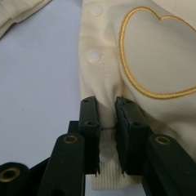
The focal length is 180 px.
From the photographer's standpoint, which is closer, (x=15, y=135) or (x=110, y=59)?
(x=110, y=59)

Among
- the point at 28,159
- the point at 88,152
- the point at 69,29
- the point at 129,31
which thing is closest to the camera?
the point at 88,152

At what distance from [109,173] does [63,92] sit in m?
0.08

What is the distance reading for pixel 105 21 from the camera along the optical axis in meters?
0.12

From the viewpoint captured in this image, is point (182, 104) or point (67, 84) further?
point (67, 84)

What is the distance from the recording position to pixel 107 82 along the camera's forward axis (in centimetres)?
9.7

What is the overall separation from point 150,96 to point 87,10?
97 mm

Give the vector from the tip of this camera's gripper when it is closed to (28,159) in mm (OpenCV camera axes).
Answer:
(-59, 41, 27)

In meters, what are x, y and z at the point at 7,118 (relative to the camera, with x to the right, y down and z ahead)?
(-0.084, 0.019, 0.159)

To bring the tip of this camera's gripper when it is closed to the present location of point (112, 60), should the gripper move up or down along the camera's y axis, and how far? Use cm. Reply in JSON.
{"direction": "up", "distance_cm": 3.0}

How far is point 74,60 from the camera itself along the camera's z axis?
0.16 m

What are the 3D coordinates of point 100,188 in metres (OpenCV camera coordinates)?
(0.001, 0.045, 0.089)

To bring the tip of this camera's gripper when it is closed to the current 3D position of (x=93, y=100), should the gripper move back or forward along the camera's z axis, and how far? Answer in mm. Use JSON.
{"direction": "back", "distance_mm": 19}

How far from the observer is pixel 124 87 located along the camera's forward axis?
98 millimetres

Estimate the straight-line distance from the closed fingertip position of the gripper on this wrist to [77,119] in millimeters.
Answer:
33

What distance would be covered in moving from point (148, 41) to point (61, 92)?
0.09 metres

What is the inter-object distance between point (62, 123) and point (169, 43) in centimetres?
9.5

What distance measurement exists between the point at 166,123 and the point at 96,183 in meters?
0.04

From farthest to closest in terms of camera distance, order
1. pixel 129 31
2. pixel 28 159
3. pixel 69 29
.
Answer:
pixel 69 29 → pixel 28 159 → pixel 129 31

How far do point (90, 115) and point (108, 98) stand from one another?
1.8cm

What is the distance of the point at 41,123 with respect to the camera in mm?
148

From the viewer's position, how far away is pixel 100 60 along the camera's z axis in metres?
0.10

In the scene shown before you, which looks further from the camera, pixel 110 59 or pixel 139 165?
pixel 110 59

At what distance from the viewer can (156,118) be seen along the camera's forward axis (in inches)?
3.35

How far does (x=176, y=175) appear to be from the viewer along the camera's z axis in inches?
2.07

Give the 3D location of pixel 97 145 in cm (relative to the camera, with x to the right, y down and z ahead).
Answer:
(0.0, 2.0, 7.5)

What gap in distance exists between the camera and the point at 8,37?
199 millimetres
